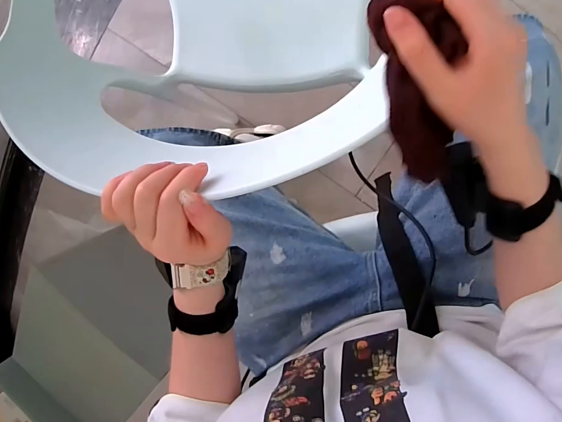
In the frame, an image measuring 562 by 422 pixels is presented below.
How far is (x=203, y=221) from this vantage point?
23.4 cm

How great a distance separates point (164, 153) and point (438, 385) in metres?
0.279

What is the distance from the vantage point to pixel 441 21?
17.1 centimetres

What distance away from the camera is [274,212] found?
50.1cm

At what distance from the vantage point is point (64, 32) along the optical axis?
1.023 metres

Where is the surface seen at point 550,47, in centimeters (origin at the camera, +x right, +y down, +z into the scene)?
(37.0, -22.0, 39.9)

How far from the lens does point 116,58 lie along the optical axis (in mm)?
1030

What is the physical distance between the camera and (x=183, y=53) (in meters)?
0.531

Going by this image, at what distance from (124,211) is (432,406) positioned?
24.1cm

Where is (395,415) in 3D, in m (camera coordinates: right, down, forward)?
(0.079, 0.144, 0.234)

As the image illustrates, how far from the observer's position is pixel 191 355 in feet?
1.107

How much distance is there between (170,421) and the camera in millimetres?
329

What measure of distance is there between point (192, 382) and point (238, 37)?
437 millimetres

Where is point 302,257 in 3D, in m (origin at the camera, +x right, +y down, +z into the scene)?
(0.026, 0.056, 0.460)

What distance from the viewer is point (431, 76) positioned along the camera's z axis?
18.2cm
